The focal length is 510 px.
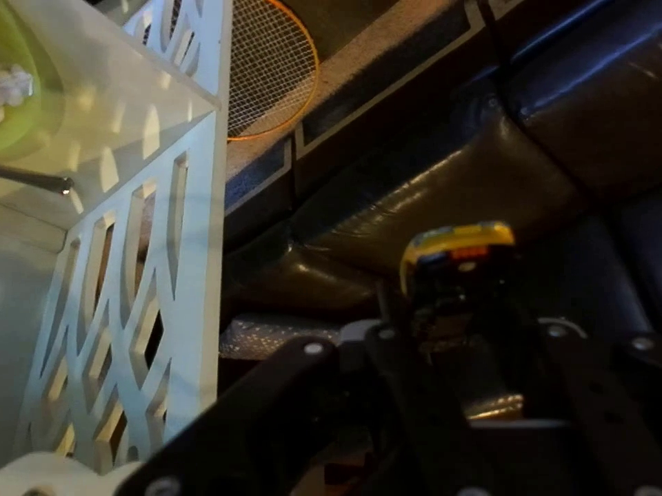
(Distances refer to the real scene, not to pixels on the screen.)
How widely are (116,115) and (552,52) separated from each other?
83.6 centimetres

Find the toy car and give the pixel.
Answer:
(460,242)

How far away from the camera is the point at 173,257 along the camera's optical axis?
36.4cm

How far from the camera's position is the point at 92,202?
1.535 feet

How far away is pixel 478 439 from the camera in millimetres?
88

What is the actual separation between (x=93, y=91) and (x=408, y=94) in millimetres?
925

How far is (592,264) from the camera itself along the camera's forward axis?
4.344 ft

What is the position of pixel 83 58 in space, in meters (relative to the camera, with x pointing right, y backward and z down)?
(-0.165, -0.346, -0.127)

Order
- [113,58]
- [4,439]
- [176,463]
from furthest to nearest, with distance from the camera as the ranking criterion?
[4,439] > [113,58] > [176,463]

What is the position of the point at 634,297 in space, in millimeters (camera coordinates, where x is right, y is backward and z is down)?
(764, -1239, 126)

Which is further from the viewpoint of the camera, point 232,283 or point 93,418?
point 232,283

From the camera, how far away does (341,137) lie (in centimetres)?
131.0

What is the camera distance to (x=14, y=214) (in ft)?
1.528

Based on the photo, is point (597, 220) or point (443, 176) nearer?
point (443, 176)

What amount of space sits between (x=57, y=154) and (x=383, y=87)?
96.6 centimetres

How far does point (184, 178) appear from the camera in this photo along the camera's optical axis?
1.329 ft

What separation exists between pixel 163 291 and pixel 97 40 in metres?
0.170

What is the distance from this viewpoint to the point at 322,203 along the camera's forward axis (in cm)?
125.4
